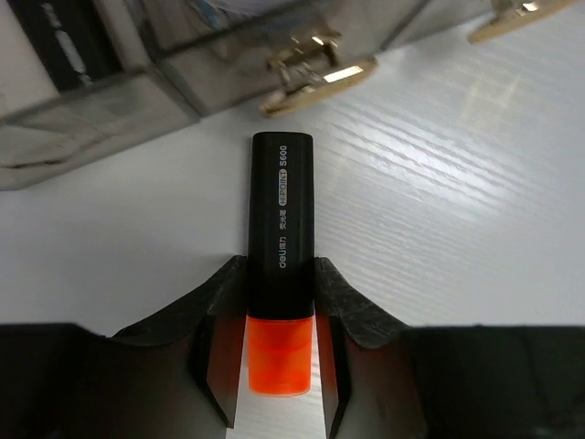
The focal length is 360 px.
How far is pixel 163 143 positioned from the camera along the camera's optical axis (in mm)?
141

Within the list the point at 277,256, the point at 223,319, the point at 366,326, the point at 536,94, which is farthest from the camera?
the point at 536,94

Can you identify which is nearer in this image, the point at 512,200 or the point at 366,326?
the point at 366,326

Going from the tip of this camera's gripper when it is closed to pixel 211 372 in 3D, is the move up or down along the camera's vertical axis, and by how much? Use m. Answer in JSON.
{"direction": "down", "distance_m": 0.020}

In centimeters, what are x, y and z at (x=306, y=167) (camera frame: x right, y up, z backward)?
(0.5, 2.2, -13.9)

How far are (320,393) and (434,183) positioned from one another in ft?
0.344

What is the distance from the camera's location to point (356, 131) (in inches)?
5.85

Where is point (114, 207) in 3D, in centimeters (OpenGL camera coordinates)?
(-7.2, 0.7, -14.1)

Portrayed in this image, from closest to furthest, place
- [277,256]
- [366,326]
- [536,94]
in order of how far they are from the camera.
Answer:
[366,326] → [277,256] → [536,94]

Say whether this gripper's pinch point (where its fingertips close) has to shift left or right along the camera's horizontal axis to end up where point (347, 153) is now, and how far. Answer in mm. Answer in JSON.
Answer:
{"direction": "right", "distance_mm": 28}

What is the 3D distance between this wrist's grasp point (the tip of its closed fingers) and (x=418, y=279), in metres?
0.061

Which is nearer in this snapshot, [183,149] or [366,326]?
[366,326]

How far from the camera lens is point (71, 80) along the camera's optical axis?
0.131 metres

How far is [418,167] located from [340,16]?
77 millimetres

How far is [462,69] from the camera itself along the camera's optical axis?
15.1 cm

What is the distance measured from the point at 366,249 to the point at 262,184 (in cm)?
5.3

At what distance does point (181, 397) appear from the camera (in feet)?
0.222

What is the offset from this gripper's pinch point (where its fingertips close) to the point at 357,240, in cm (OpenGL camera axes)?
(3.3, 1.0, -0.3)

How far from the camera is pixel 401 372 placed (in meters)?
0.045

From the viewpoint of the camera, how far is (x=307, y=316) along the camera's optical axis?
0.138 meters

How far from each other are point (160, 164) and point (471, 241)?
13.7 centimetres

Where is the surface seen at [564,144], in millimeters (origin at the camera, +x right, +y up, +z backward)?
(121, 36, -159)

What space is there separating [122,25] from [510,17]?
13.5 centimetres

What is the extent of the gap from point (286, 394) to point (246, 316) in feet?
0.110

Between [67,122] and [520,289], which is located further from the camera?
[520,289]

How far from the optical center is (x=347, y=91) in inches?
5.78

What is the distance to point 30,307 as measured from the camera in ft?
0.464
